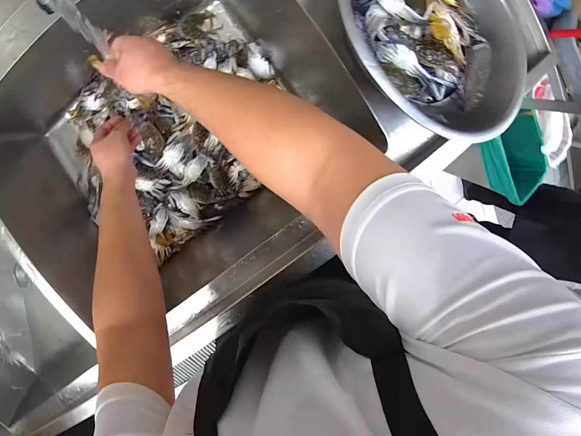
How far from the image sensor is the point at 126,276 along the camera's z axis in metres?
0.338

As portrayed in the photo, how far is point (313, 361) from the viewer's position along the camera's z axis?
0.743 feet

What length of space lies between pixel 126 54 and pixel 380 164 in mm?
333

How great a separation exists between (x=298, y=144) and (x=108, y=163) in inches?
12.52

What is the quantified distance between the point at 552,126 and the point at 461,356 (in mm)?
1336

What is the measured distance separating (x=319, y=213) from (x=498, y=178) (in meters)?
1.147

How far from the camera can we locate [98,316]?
1.015 ft

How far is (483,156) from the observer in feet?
3.432

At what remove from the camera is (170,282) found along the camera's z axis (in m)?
0.729

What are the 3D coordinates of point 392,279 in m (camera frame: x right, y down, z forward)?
(0.063, 0.038, 0.184)

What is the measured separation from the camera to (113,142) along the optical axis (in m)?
0.417

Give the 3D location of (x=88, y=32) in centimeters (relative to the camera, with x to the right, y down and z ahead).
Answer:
(-21.3, -19.9, 23.7)

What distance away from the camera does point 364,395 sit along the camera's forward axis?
0.572 feet

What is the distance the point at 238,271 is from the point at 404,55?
1.388ft

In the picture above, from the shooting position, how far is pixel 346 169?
227 millimetres

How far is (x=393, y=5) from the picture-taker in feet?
1.246

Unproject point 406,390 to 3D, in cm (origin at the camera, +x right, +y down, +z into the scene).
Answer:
(6.8, 10.1, 15.4)
